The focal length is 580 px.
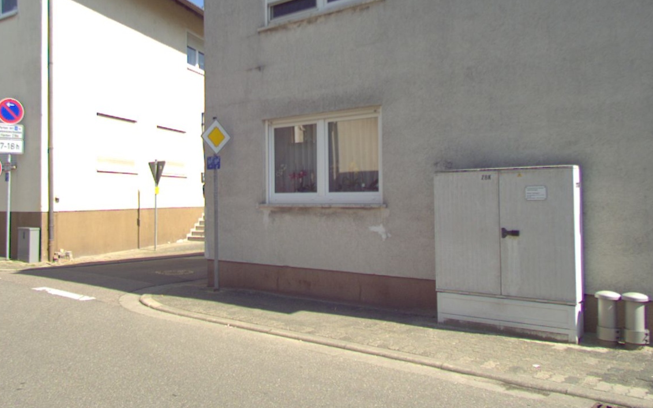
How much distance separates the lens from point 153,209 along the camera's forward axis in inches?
682

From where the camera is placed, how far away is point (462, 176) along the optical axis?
21.9 feet

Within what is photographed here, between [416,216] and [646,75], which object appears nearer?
[646,75]

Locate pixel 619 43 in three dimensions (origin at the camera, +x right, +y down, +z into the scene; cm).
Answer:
(291, -157, 614)

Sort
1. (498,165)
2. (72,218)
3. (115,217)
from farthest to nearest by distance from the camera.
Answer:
(115,217), (72,218), (498,165)

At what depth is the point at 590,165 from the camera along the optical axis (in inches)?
248

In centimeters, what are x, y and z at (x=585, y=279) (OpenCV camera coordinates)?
(251, 72, 607)

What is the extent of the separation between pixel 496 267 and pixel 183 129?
14754 millimetres

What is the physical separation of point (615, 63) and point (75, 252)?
12216mm

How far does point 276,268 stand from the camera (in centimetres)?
874

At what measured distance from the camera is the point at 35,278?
33.1ft

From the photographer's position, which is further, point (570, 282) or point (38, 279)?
point (38, 279)

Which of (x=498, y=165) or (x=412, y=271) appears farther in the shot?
(x=412, y=271)

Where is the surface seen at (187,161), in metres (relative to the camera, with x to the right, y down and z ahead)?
(-4.84, -1.43, 19.50)

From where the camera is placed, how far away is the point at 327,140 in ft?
27.1

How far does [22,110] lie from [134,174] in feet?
13.1

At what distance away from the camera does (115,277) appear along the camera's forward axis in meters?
10.7

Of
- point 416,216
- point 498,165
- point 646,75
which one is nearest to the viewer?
point 646,75

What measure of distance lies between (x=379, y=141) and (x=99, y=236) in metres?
9.57

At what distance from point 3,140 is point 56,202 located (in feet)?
6.07

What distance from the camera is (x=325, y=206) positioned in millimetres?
8134

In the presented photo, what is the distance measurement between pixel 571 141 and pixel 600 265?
127 cm

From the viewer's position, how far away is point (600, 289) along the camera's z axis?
626 cm
